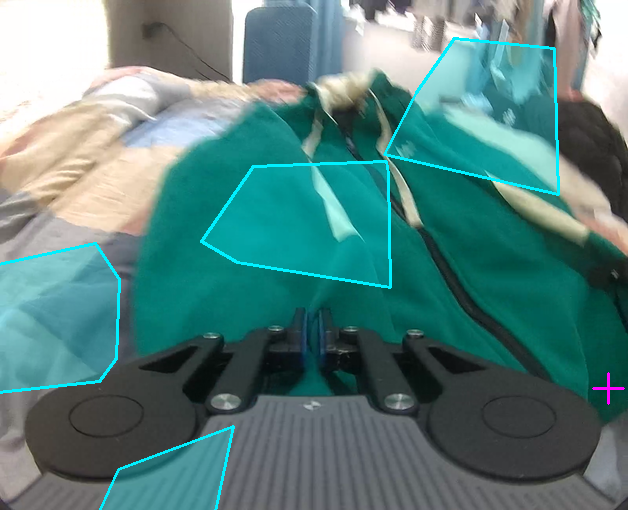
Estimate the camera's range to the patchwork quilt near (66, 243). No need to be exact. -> Approx. 27 cm
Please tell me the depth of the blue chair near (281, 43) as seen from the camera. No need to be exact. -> Approx. 133 cm
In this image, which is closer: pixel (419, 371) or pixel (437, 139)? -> Pixel (419, 371)
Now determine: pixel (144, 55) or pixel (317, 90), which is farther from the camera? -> Pixel (144, 55)
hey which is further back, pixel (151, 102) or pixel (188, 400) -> Pixel (151, 102)
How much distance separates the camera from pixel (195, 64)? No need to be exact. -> Approx. 137 cm
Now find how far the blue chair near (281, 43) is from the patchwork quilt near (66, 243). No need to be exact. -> Approx. 155 cm
